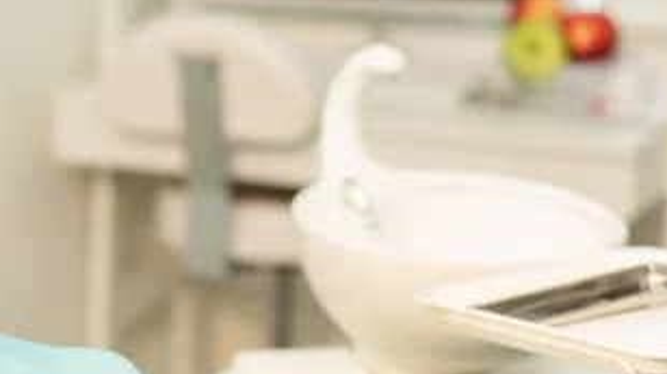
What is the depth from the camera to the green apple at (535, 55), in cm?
260.5
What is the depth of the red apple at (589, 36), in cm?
265.4
